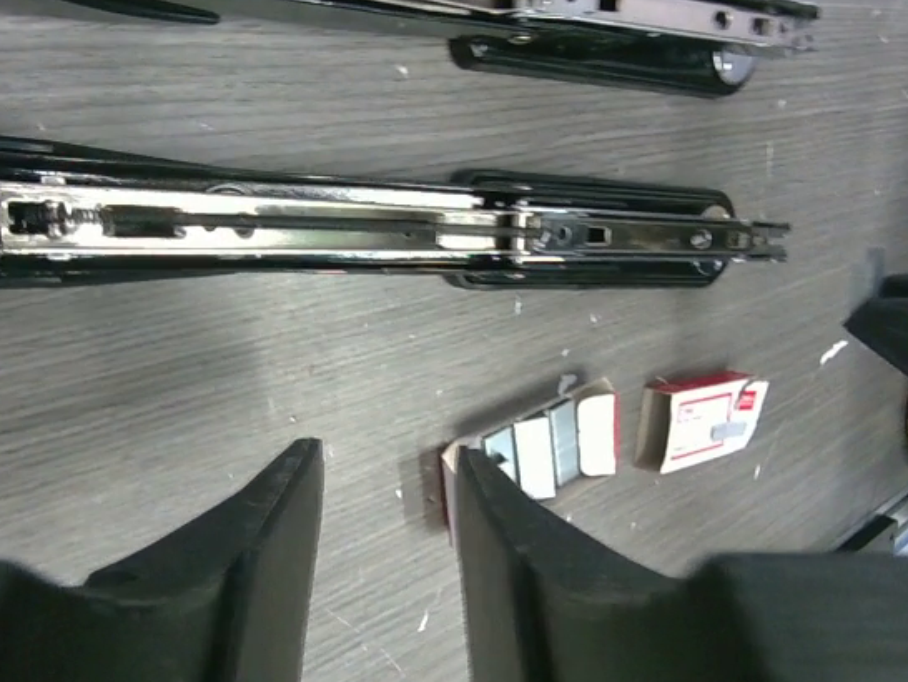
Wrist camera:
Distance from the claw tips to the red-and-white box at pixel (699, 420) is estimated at 0.197m.
